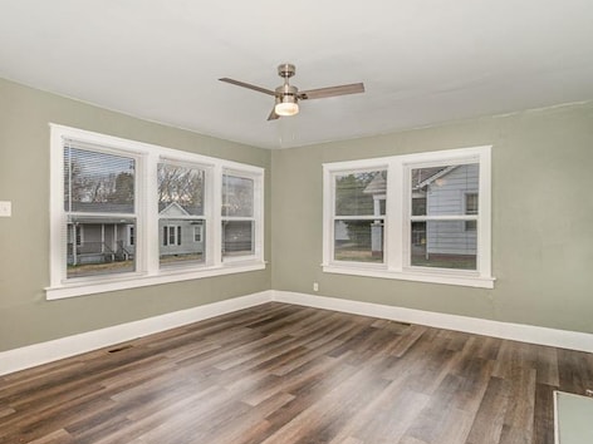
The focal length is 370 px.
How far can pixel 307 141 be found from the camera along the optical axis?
18.8 ft

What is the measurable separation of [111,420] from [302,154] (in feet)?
15.2

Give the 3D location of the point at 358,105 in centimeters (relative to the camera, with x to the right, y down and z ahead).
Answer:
(64, -124, 405)

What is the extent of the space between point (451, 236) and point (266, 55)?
11.2 feet

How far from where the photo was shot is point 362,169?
5.59 metres

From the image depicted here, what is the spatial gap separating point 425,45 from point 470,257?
9.81ft

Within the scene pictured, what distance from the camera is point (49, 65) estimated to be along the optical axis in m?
2.83

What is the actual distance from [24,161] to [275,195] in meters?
3.79

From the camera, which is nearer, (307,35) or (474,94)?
(307,35)

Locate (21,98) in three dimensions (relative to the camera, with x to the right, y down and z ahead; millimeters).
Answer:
(-2510, -1131, 3158)

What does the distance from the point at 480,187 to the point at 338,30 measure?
3.05 metres

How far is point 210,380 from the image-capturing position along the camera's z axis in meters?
3.06

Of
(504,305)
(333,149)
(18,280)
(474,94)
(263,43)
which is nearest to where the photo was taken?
(263,43)

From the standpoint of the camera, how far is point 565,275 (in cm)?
429

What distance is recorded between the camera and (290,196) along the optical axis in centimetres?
618

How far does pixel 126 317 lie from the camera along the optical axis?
13.2ft

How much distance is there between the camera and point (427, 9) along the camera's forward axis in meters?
2.31

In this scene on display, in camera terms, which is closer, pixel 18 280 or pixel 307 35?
pixel 307 35

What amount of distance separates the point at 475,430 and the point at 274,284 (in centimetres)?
410

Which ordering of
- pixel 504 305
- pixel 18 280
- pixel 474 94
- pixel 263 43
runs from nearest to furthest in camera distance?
pixel 263 43 < pixel 18 280 < pixel 474 94 < pixel 504 305

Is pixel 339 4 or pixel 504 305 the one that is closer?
pixel 339 4

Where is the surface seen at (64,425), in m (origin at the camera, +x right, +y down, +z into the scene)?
(-1.52, 1.34, 2.27)

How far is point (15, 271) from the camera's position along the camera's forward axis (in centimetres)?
312
